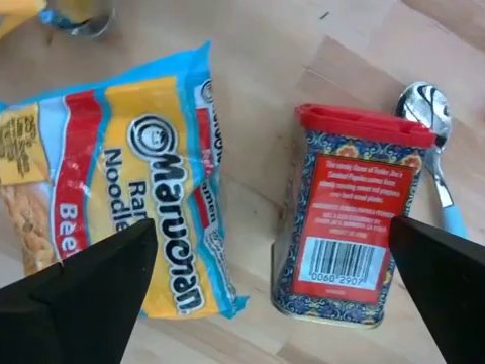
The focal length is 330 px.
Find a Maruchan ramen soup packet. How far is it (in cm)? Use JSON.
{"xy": [103, 150], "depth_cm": 14.7}
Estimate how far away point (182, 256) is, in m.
0.152
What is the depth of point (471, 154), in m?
0.173
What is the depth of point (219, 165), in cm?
16.6
